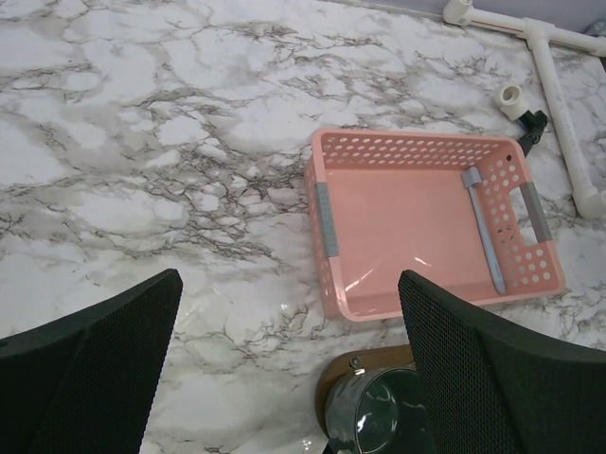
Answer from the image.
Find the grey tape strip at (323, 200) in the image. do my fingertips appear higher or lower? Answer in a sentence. The fingertips are lower in the image.
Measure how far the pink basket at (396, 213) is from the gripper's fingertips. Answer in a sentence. The fingertips are 376 millimeters from the pink basket.
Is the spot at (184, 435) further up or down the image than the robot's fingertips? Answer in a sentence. In the image, the spot at (184, 435) appears further down.
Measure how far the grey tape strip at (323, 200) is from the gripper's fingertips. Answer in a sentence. The fingertips are 237 millimeters from the grey tape strip at (323, 200).
